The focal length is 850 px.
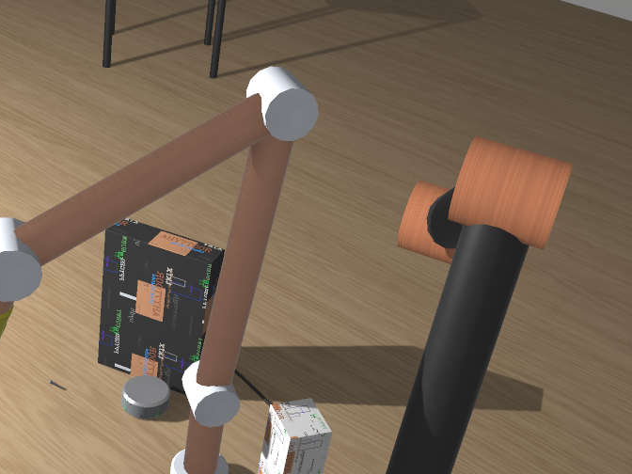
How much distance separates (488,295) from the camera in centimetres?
101.7

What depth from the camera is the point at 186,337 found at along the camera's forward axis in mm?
1499

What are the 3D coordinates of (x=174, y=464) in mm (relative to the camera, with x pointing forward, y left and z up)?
(1360, 228, -366)

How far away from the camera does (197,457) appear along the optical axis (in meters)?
1.324

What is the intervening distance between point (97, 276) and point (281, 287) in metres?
0.412

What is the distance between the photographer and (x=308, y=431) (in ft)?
4.052

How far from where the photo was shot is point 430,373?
1.068 m

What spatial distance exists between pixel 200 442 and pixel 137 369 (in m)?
0.310

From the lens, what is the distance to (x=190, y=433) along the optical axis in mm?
1314

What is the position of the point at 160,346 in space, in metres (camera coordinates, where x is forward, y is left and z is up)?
(1.528, 0.282, -0.198)

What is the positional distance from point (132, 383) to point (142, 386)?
20 millimetres

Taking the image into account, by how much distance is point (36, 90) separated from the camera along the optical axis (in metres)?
2.686

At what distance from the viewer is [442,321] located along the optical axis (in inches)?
41.34

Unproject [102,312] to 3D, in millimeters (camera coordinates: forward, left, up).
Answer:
(1536, 389, -138)

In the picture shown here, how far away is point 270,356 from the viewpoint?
1.704m

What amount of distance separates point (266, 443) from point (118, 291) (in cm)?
40.9

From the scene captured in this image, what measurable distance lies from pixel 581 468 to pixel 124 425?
2.739 ft

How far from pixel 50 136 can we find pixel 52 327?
915 mm
